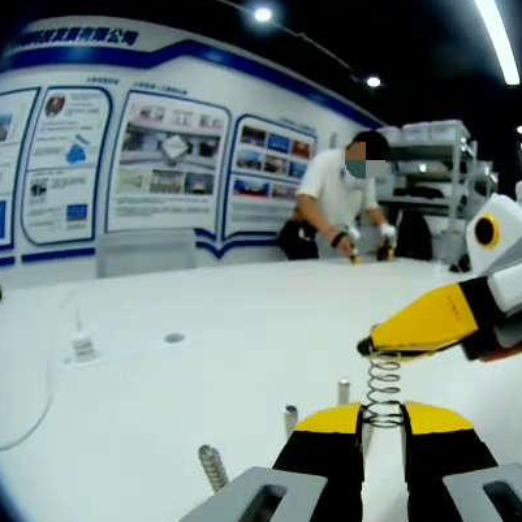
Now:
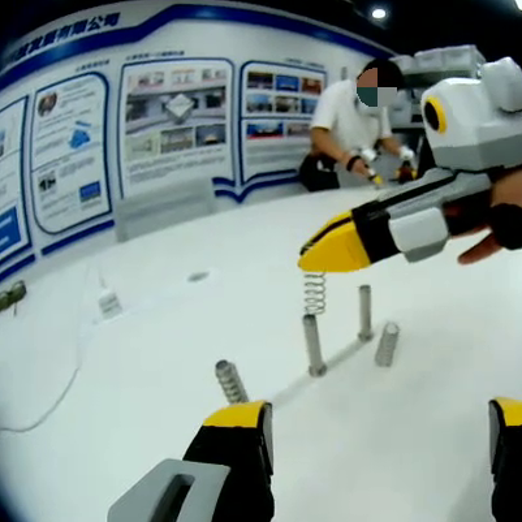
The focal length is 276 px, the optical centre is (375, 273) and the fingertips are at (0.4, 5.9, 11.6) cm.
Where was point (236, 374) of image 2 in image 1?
[219, 460]
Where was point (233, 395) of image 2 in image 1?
[217, 481]
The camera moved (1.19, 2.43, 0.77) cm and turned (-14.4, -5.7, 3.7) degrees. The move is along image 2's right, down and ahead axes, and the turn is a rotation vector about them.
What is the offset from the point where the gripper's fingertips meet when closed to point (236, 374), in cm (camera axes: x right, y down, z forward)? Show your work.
Match in image 1: (219, 460)
Lens distortion: too large to triangulate
Estimated depth ≈ 16.1 cm
Right of the camera ≈ -9.5 cm
Down from the camera ≈ 6.8 cm
Offset = (right, down, depth) - fingertips = (-9.5, 6.8, 16.1) - (0.4, 5.9, 11.6) = (-9.9, 0.9, 4.5) cm
Between the fingers? no
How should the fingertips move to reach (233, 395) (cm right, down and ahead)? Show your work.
Match in image 1: (217, 481)
Lens distortion: too large to triangulate
Estimated depth ≈ 15.7 cm
Right of the camera ≈ -9.7 cm
Down from the camera ≈ 8.3 cm
Offset = (right, down, depth) - fingertips = (-9.7, 8.3, 15.7) - (0.4, 5.9, 11.6) = (-10.1, 2.4, 4.1) cm
Between the fingers? no
